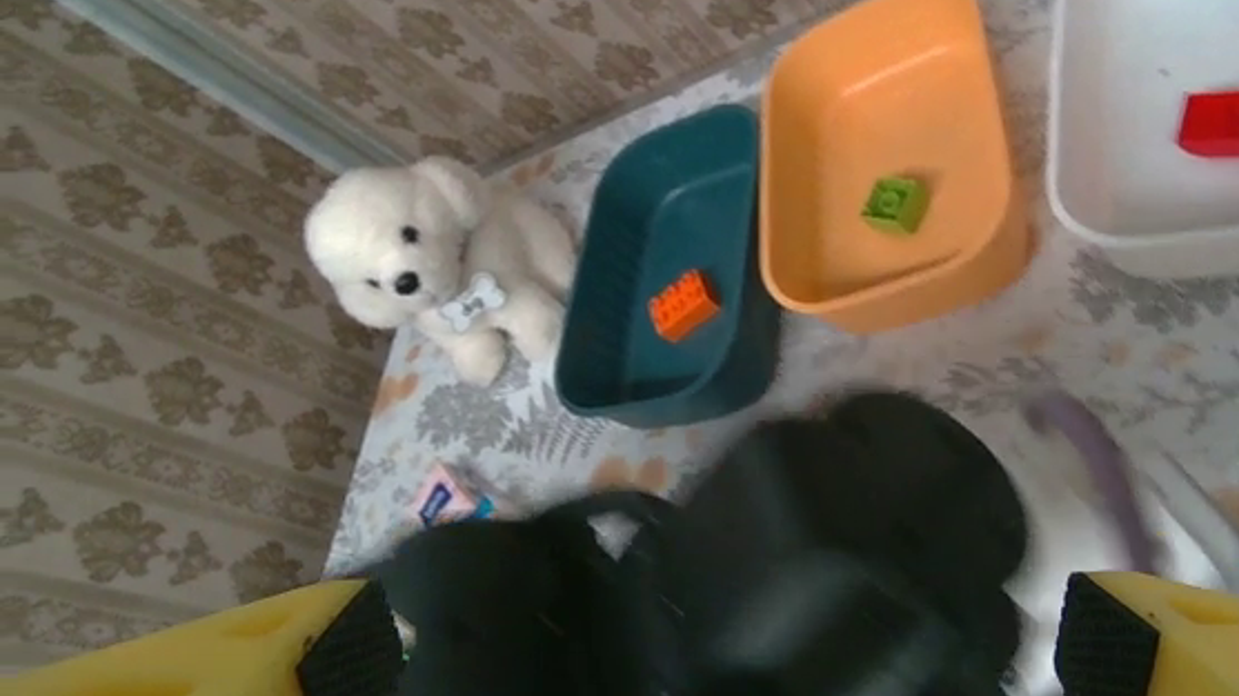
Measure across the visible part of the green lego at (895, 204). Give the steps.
Physical size ≈ 3.7 cm
Edge pixels: (869, 195), (922, 213)
Size in pixels = sqrt((922 - 869)^2 + (213 - 195)^2) = 56 px
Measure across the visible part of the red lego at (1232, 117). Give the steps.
Physical size ≈ 3.5 cm
Edge pixels: (1232, 92), (1232, 156)
Size in pixels = 156 - 92 = 64 px
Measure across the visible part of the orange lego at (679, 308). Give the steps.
Physical size ≈ 5.1 cm
Edge pixels: (656, 326), (710, 287)
Size in pixels = sqrt((710 - 656)^2 + (326 - 287)^2) = 67 px
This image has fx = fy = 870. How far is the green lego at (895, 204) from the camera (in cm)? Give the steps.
Distance = focal length * physical size / size in pixels = 870 * 3.7 / 56 = 57.5 cm
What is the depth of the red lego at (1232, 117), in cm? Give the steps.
Distance = focal length * physical size / size in pixels = 870 * 3.5 / 64 = 47.6 cm
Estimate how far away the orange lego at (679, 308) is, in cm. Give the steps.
Distance = focal length * physical size / size in pixels = 870 * 5.1 / 67 = 66.2 cm
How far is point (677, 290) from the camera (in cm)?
66.0
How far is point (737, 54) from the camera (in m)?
0.830
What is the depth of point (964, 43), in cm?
61.5
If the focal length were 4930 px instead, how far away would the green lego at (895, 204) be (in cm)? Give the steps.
Distance = focal length * physical size / size in pixels = 4930 * 3.7 / 56 = 325.7 cm
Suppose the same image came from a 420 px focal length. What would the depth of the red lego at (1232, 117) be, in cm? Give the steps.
Distance = focal length * physical size / size in pixels = 420 * 3.5 / 64 = 23.0 cm
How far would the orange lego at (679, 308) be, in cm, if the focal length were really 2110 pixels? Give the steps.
Distance = focal length * physical size / size in pixels = 2110 * 5.1 / 67 = 160.6 cm
